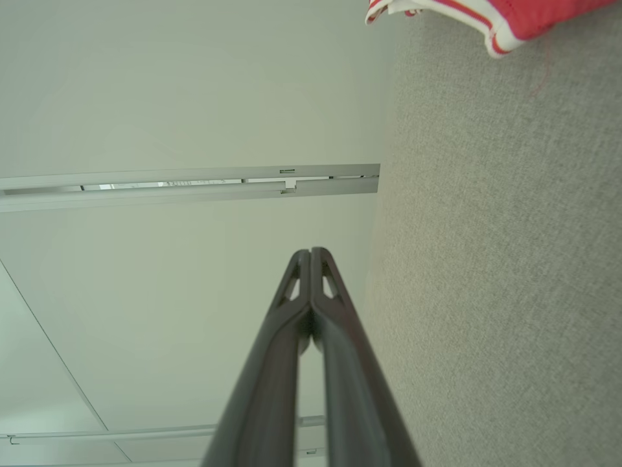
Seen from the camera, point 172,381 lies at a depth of 41 inches.
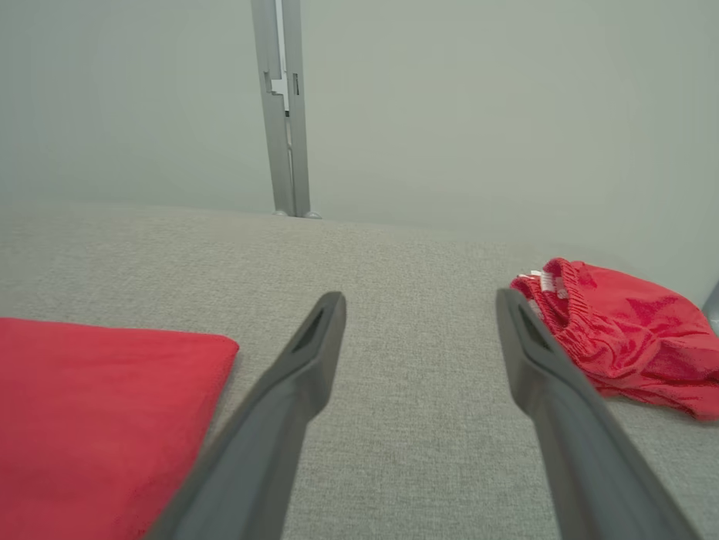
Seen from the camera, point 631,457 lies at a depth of 2 inches.
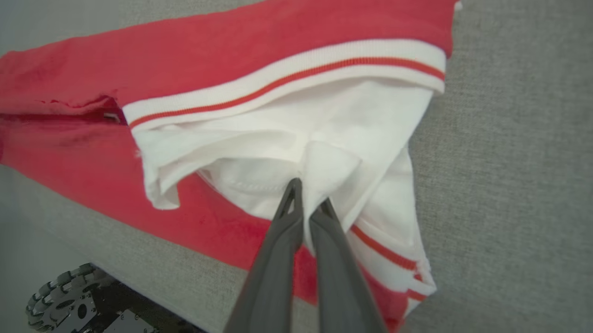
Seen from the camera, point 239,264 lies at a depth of 5 inches.
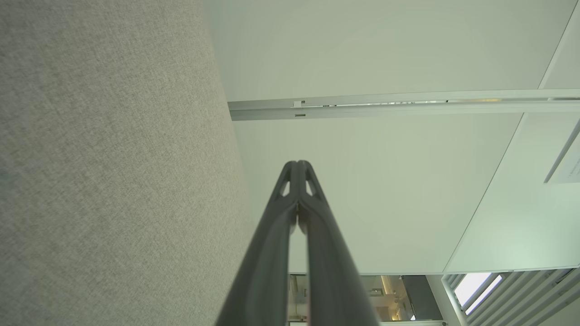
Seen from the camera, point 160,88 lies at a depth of 8 inches.
